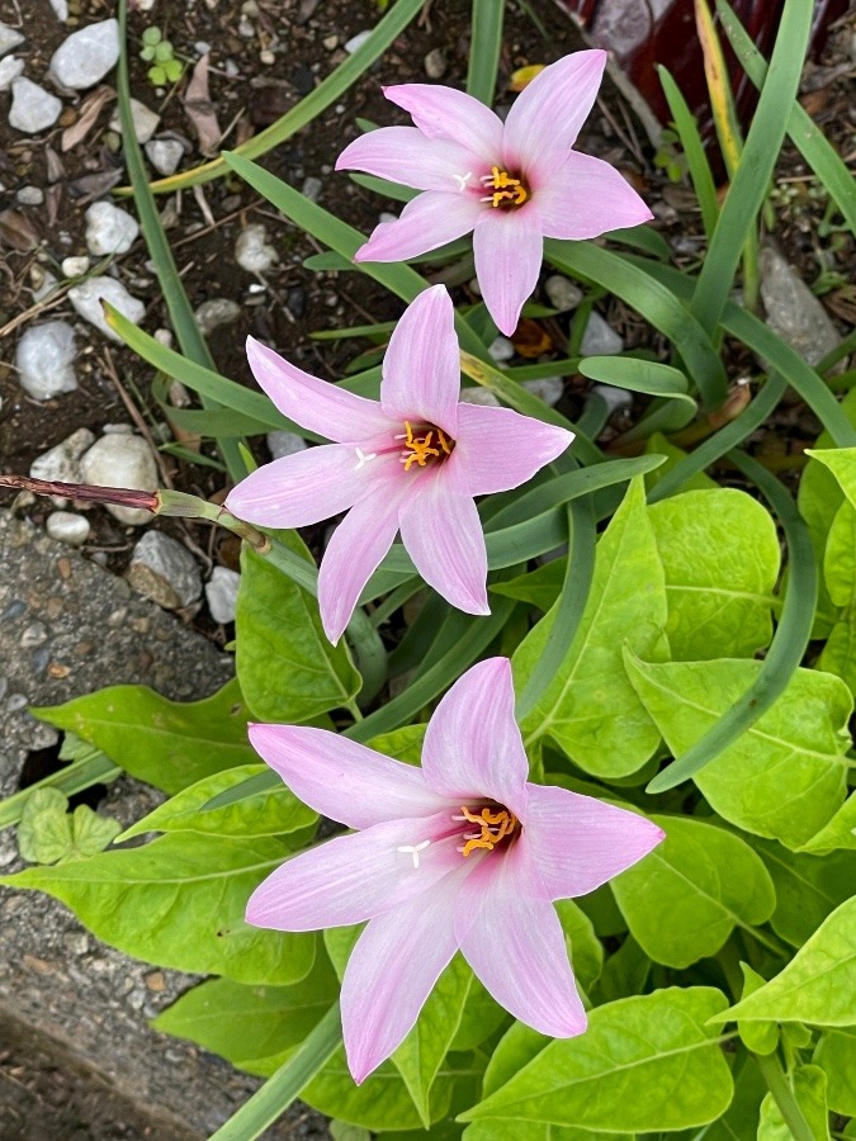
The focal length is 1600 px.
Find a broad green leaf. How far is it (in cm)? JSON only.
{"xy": [596, 654], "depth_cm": 34.2}
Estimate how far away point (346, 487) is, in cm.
31.7
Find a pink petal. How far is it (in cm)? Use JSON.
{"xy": [355, 876], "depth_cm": 29.4}
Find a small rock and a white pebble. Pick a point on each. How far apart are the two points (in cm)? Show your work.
Small rock: pixel (794, 309), depth ≈ 43.5 cm
White pebble: pixel (47, 360), depth ≈ 42.8 cm
Offset in the image plane ≈ 20.1 cm
Depth offset = 43.5 - 42.8 = 0.7 cm
Total distance = √(offset in the image plane² + depth offset²) = √(20.1² + 0.7²) = 20.1 cm
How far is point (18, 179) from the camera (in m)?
0.433
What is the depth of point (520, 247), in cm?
31.8
